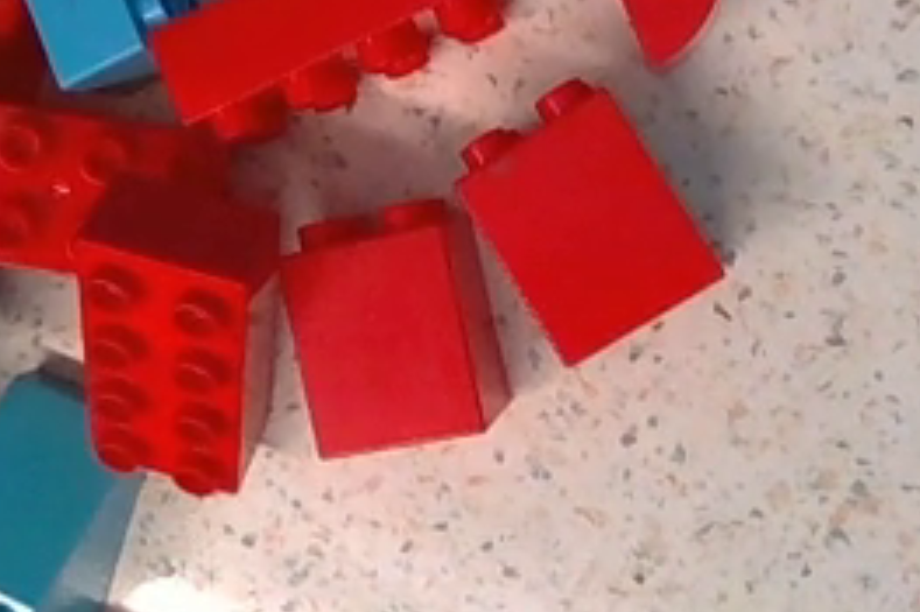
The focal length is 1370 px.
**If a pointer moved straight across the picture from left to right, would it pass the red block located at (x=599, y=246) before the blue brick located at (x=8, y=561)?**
No.

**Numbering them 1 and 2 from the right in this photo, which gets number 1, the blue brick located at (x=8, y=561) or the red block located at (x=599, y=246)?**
The red block.

